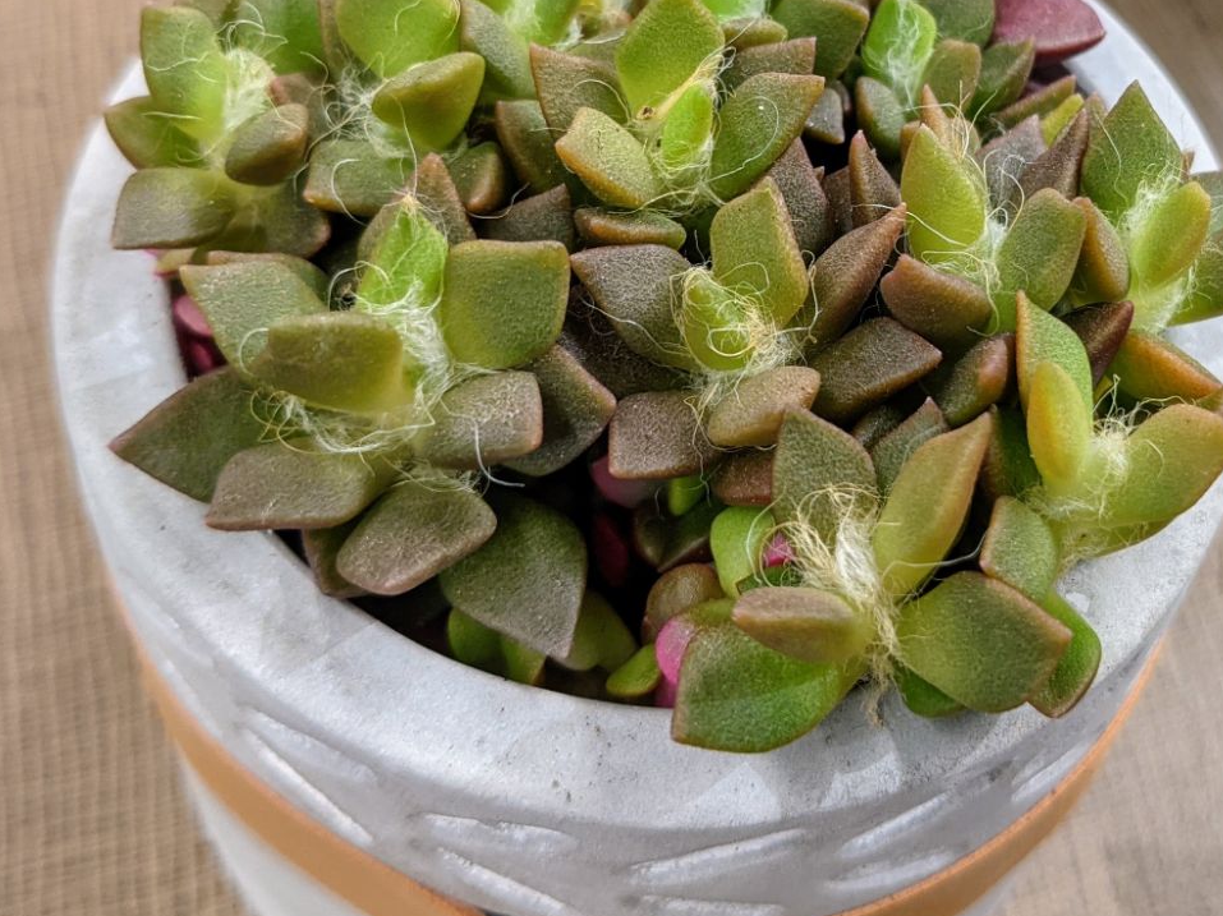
In three-dimensional space, how far apart are the point at (893, 501) and the textured ceramic pot at (552, 755)? Reply in plain English.
Answer: Estimated: 1.5 inches.
In three-dimensional space, how far apart are the point at (658, 249) and the point at (505, 14)? Reply in plain English.
Answer: Estimated: 1.3 inches.
If I'm looking through this camera, how far away is the textured ceramic pot at (552, 755)? Reply in plain English.
Answer: I'd estimate 8.0 inches.
distance from camera to the point at (488, 288)? Reply in plain English.
Answer: That's 7.8 inches.
Is the point at (658, 249) in excess of 20 inches from the lens?
Answer: No.
depth from camera for the point at (893, 501)
Reply in plain English.
Answer: 7.6 inches from the camera.
